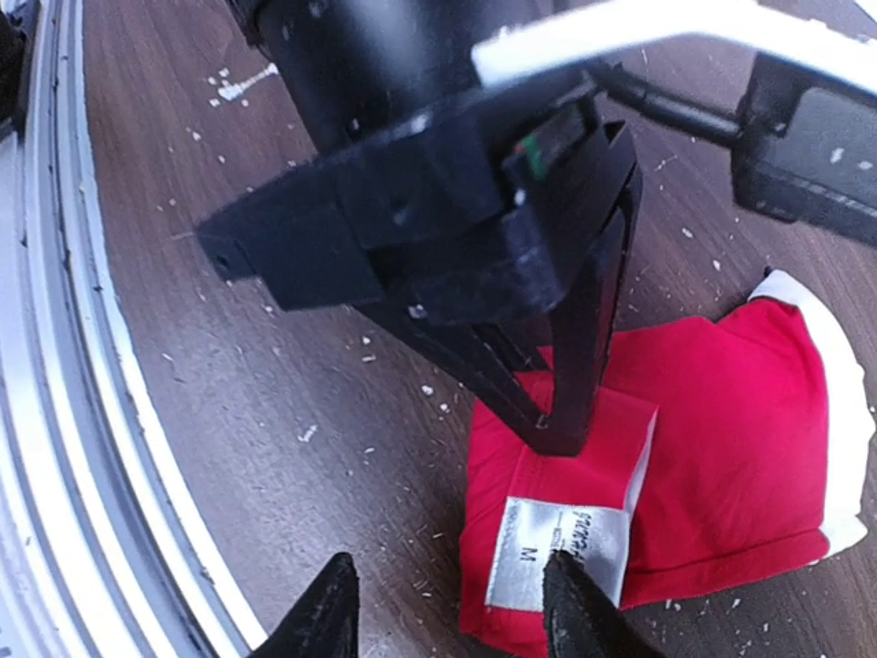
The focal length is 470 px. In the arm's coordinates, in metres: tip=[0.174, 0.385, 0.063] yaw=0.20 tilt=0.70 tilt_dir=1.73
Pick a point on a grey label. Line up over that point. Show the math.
Grey label: pixel (537, 528)
Spot straight below the gripper: (445, 538)
Offset right in the image ≈ 0.024 m
Offset up in the image ≈ 0.006 m
Image right, in the arm's axes = (cos(yaw), sin(yaw)) = (cos(0.20), sin(0.20)) = (0.980, 0.199)
Image up, in the arm's axes = (-sin(yaw), cos(yaw)) = (-0.199, 0.980)
Move = offset right * image right + offset up * image up = 0.024 * (0.980, 0.199) + 0.006 * (-0.199, 0.980) = (0.022, 0.011) m
New position = tip + move = (0.174, 0.385) + (0.022, 0.011) = (0.196, 0.396) m
Distance to move = sqrt(0.022^2 + 0.011^2) = 0.025 m
Lined up to begin with (within 0.02 m)? 0.025 >= 0.02, so no
